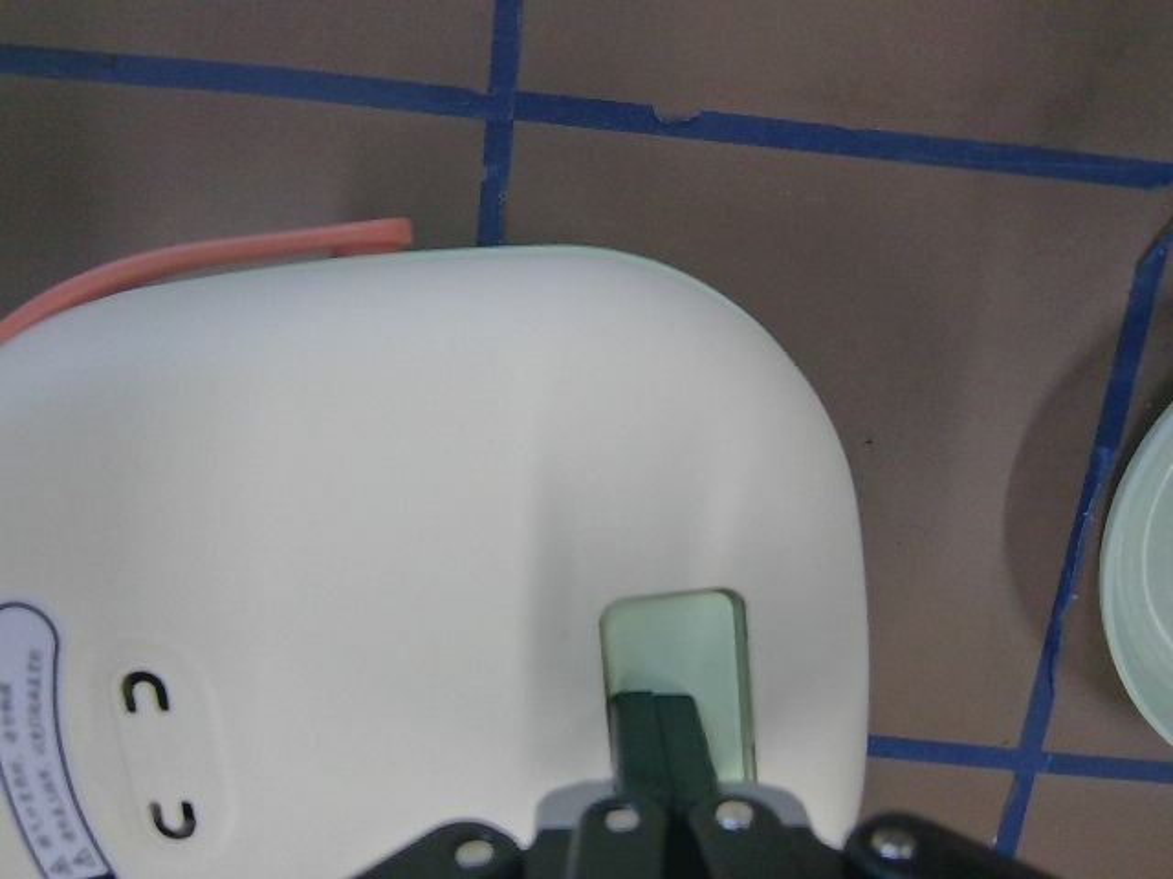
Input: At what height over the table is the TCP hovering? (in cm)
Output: The drop is 17.9 cm.
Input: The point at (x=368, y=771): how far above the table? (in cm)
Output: Its height is 18.5 cm.
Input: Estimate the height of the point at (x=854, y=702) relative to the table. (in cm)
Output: It's 17.4 cm up.
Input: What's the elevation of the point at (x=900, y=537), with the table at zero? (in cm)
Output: It's 0.0 cm up.
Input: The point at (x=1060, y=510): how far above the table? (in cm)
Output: Its height is 0.0 cm.
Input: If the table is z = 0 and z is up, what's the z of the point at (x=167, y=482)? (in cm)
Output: It's 18.2 cm up.
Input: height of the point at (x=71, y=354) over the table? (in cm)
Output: Its height is 17.4 cm.
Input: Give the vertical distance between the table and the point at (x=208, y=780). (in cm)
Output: Its height is 18.5 cm.
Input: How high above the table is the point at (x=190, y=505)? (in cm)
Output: Its height is 18.3 cm.
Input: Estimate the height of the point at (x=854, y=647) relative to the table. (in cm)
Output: Its height is 17.4 cm.
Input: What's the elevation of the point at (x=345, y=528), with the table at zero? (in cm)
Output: Its height is 18.3 cm.
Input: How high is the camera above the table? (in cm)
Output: It's 32.3 cm up.
